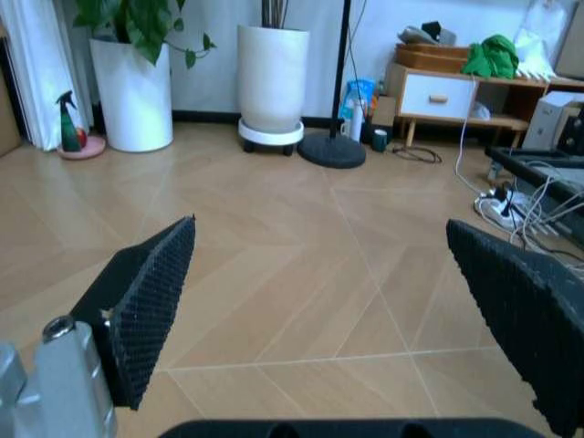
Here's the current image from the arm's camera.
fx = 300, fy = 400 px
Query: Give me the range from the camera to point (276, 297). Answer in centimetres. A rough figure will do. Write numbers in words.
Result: Ninety-one centimetres.
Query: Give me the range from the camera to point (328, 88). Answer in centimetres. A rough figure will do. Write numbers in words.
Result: Two hundred sixteen centimetres.
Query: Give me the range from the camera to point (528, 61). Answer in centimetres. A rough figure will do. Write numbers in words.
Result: Two hundred ten centimetres.
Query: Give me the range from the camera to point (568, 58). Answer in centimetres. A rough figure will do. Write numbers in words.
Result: Two hundred twenty centimetres.
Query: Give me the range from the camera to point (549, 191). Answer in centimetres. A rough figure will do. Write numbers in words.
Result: One hundred thirty-five centimetres.
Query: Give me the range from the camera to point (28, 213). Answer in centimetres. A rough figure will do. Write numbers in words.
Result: One hundred twelve centimetres.
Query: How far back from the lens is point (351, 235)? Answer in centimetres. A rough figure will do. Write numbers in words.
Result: One hundred nineteen centimetres.
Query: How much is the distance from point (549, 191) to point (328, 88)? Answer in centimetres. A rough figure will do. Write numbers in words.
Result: One hundred thirty-seven centimetres.
